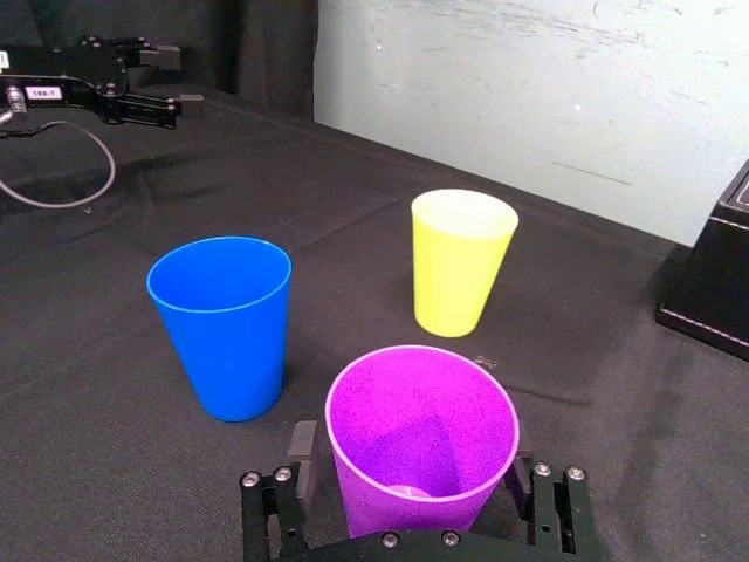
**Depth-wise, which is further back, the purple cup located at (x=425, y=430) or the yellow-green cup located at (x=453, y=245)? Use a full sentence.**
Ranking the purple cup located at (x=425, y=430) and the yellow-green cup located at (x=453, y=245) by depth, the farther comes out as the yellow-green cup.

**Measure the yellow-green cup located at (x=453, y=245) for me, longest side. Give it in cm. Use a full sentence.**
The maximum extent of the yellow-green cup located at (x=453, y=245) is roughly 9.4 cm.

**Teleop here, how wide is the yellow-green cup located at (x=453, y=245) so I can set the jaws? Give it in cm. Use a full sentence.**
The true width of the yellow-green cup located at (x=453, y=245) is 5.3 cm.

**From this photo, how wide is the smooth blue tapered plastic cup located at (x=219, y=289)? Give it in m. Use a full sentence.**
To fit around the smooth blue tapered plastic cup located at (x=219, y=289), the fingers should spread 0.055 m.

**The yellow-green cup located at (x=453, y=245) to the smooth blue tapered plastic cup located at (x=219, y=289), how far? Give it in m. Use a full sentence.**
distance from the yellow-green cup located at (x=453, y=245) to the smooth blue tapered plastic cup located at (x=219, y=289) is roughly 0.130 m

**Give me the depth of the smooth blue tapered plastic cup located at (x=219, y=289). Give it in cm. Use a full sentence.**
The estimated depth of the smooth blue tapered plastic cup located at (x=219, y=289) from the camera is 24.6 cm.

